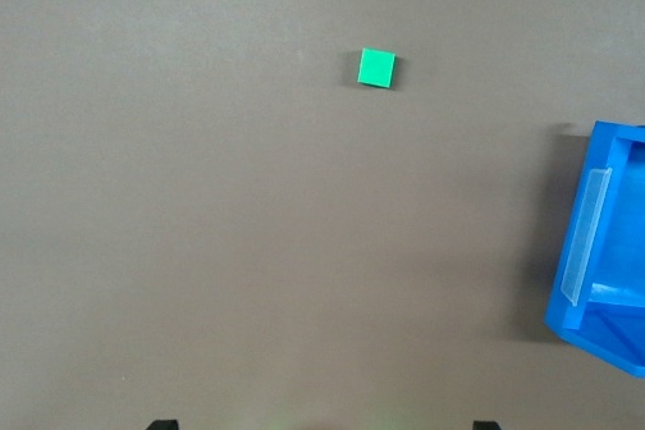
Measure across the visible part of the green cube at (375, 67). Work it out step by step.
Real size ≈ 3.5 cm
Opposite edges: (373, 84), (379, 50)
Size in pixels = sqrt((379 - 373)^2 + (84 - 50)^2) = 35 px
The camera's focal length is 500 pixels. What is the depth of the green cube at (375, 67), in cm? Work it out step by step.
Distance from the camera = focal length * real size / size in pixels = 500 * 3.5 / 35 = 50.0 cm
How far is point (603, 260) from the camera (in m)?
0.615
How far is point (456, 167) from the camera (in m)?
0.591
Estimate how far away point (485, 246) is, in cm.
62.2
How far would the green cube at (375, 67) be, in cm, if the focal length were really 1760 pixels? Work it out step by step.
Distance from the camera = focal length * real size / size in pixels = 1760 * 3.5 / 35 = 176.0 cm
